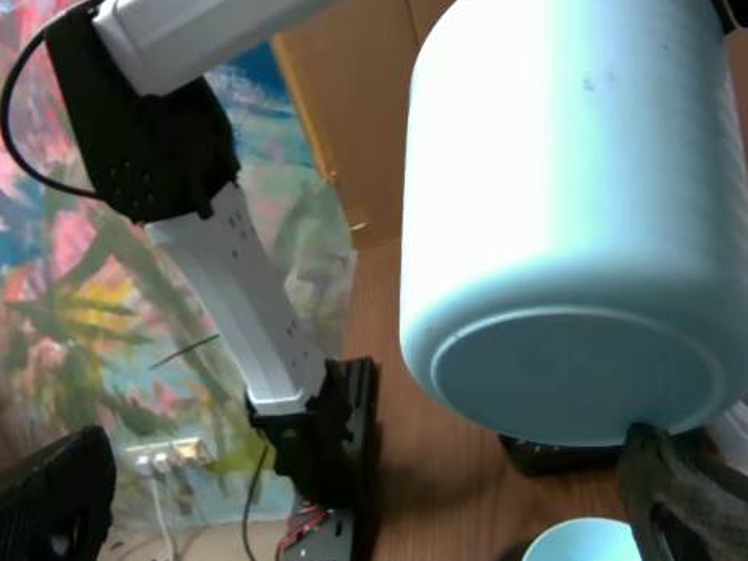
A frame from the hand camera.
How far back from the lens is the small light-blue cup seen at (589, 544)?
Answer: approximately 41.5 cm
Vertically, in the gripper's view, how far is the small light-blue cup seen at (589, 544) from the jaws' center line?
Answer: down: 29.5 cm
sideways offset the small light-blue cup seen at (589, 544) vs gripper
Answer: right: 18.5 cm
